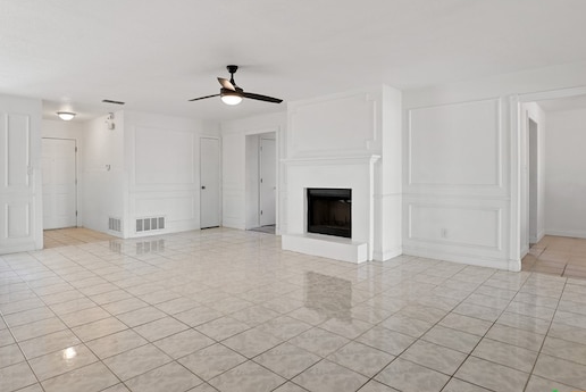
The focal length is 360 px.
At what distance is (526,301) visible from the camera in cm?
369

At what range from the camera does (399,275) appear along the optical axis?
458 centimetres

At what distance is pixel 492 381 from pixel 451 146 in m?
3.64

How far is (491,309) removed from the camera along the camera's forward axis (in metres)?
3.46

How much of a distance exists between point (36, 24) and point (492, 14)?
153 inches

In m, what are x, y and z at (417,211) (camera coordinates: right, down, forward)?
(1.91, 0.24, 5.64)

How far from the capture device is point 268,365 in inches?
95.3

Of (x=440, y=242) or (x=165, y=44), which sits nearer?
(x=165, y=44)

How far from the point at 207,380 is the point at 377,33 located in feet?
10.4

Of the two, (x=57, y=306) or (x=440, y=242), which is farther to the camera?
(x=440, y=242)

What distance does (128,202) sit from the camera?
285 inches

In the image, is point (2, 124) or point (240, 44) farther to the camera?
point (2, 124)

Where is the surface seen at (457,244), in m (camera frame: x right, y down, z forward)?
(2.34, 0.69, 5.27)

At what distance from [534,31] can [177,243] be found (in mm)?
5993

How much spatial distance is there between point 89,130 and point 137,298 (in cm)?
624

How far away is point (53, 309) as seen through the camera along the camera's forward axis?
336 centimetres

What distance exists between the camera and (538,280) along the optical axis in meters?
4.43

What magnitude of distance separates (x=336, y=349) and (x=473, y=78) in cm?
417

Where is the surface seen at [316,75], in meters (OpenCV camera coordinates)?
(0.31, -1.60, 4.73)

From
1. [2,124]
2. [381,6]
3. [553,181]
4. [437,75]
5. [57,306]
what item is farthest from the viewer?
[553,181]

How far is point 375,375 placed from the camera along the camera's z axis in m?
2.32

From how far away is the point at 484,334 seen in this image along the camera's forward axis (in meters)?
2.92

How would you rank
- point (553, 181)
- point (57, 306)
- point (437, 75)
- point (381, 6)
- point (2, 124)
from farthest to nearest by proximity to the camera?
point (553, 181)
point (2, 124)
point (437, 75)
point (57, 306)
point (381, 6)
